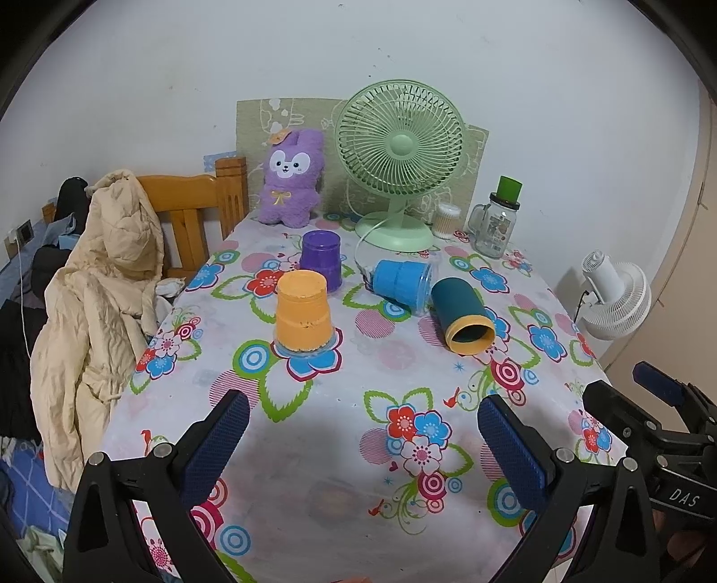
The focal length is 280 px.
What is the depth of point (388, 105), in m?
0.337
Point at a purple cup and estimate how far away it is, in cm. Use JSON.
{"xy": [319, 245], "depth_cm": 35.3}
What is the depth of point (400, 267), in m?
0.374
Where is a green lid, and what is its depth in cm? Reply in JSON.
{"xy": [509, 189], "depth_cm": 48.2}
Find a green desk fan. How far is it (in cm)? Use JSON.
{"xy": [399, 132], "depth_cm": 35.5}
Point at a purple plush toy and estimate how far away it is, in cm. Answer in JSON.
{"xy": [295, 163], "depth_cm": 50.0}
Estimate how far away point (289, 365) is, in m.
0.298
